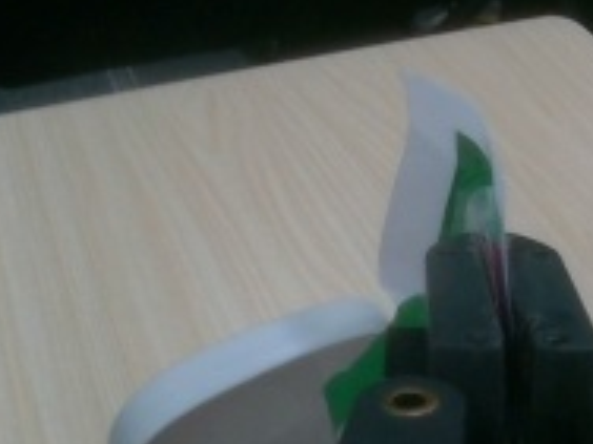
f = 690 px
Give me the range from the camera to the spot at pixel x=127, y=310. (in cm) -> 37.8
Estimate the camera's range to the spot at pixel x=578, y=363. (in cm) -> 7.1
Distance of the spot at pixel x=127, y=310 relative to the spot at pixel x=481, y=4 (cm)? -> 110.0
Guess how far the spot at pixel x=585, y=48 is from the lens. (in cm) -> 55.9
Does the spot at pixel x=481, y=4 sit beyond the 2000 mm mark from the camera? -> Nope.
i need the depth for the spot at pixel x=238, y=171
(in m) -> 0.450
